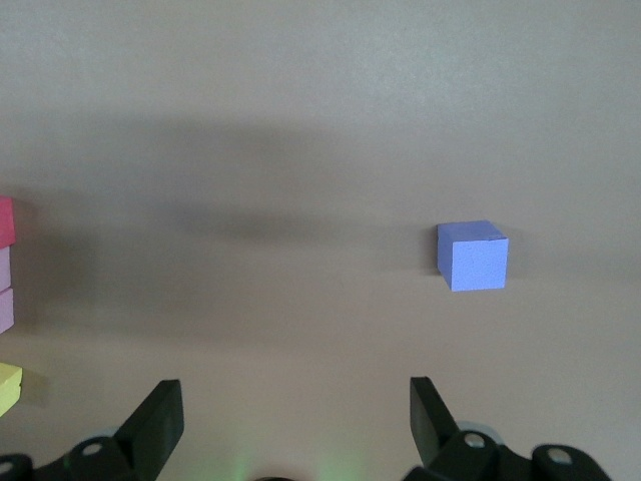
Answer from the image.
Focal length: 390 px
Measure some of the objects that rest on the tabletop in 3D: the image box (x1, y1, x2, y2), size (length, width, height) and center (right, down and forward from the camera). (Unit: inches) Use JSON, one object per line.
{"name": "blue cube", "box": [438, 220, 509, 292], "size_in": [2.5, 2.5, 2.3], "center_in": [6.7, 0.6, 17.4]}

